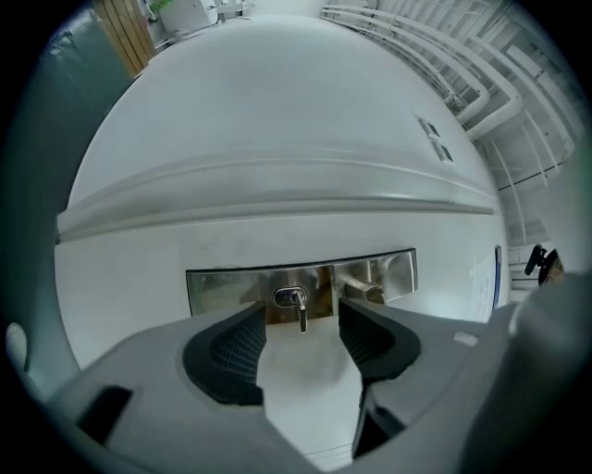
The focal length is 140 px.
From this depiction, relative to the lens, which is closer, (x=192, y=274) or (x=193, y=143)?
(x=192, y=274)

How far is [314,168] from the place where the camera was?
20.0cm

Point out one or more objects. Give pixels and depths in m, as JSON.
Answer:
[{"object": "steel lock plate", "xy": [223, 281], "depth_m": 0.137}, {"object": "key", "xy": [301, 306], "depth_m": 0.140}, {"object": "white door", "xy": [277, 140], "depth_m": 0.204}]

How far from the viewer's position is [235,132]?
19.3cm

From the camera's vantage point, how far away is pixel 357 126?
25.8 centimetres

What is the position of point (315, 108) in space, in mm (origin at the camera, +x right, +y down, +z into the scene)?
(40, -281, 244)

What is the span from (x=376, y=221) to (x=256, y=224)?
175 millimetres

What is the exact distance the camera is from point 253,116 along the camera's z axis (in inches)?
8.24

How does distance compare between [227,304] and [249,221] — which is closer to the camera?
[227,304]

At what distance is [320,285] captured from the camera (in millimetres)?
154

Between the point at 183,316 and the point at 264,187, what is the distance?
0.192m

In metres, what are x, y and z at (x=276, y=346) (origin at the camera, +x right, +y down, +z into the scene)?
(-0.026, 0.134, 0.142)

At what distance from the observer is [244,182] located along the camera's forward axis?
175mm

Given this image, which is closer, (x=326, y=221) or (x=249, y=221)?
(x=249, y=221)

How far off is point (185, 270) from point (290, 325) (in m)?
0.139

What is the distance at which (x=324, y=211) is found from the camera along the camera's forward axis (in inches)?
7.33

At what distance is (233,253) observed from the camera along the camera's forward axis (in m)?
0.148

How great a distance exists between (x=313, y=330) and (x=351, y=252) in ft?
0.367
